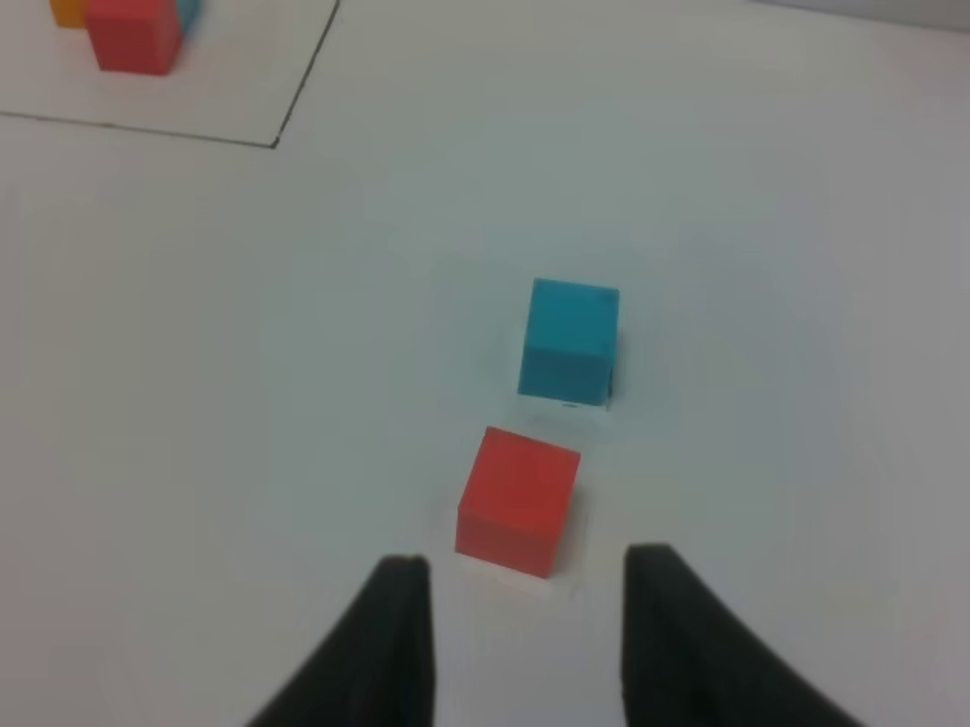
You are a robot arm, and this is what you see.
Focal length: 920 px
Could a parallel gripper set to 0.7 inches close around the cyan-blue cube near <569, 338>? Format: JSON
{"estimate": false}
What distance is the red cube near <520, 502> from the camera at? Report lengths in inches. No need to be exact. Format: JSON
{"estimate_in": 14}
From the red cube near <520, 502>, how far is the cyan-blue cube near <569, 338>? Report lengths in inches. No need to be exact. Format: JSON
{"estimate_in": 3}
